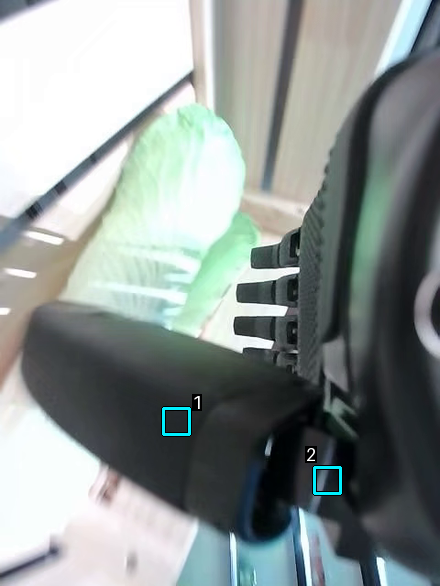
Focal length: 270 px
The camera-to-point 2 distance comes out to 5.0 cm.
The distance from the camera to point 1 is 5.5 cm.
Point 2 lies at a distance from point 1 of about 3.0 cm.
